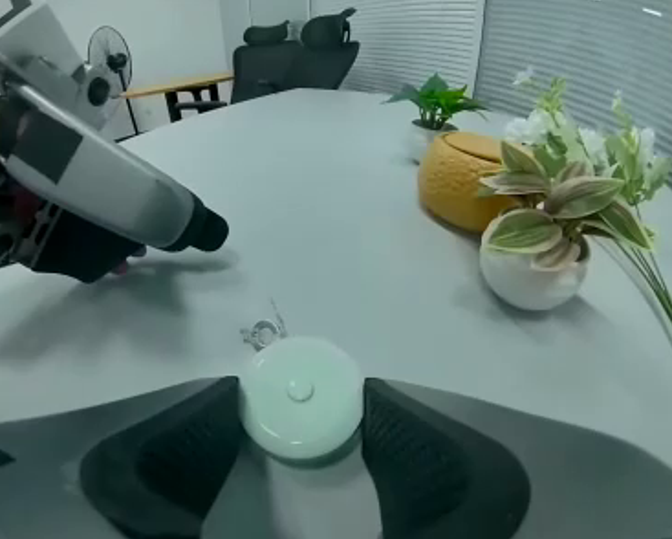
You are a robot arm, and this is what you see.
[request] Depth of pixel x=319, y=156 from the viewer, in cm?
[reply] About 32.2 centimeters.
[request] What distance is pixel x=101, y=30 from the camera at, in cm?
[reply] About 174.3 centimeters.
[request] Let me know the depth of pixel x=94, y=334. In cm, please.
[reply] About 12.6 centimeters.
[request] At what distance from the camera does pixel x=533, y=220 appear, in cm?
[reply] About 11.4 centimeters.
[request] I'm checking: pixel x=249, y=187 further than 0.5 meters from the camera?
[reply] Nope.
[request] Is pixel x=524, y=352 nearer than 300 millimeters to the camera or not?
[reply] Yep.
